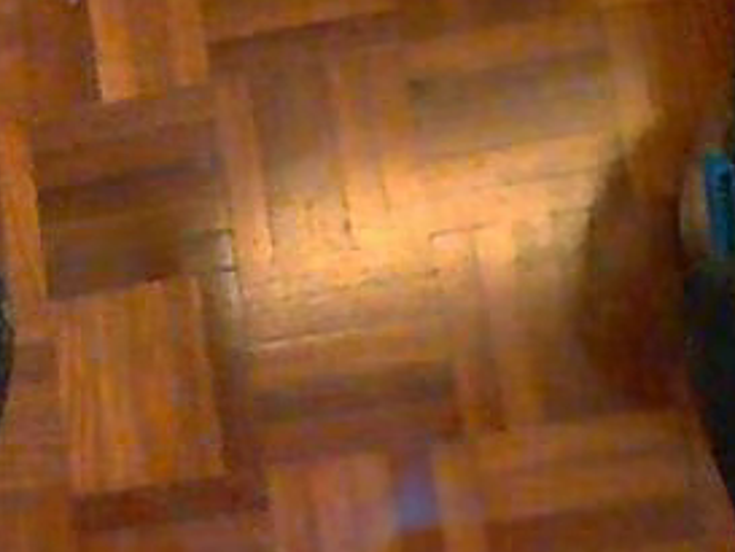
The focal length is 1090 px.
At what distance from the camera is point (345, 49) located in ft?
2.29

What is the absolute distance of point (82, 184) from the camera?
0.71 meters

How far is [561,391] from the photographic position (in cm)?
67.1

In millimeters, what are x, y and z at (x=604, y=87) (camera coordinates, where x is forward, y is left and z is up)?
(683, -149, 120)

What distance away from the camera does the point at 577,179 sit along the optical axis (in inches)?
26.77

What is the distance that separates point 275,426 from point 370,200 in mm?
154

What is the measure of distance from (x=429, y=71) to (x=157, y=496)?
1.052ft

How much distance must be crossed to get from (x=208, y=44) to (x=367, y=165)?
134mm

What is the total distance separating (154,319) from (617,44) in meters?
0.34

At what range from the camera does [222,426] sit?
684mm

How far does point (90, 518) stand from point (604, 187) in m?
0.39

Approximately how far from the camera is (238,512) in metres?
0.68

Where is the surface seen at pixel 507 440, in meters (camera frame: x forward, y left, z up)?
(0.672, -0.085, -0.100)

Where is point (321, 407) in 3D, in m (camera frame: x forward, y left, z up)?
(0.682, 0.030, -0.082)

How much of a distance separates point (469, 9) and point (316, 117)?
121 mm

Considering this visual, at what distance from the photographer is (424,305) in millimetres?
683

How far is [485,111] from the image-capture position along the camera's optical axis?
68.8 centimetres

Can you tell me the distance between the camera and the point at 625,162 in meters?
0.68
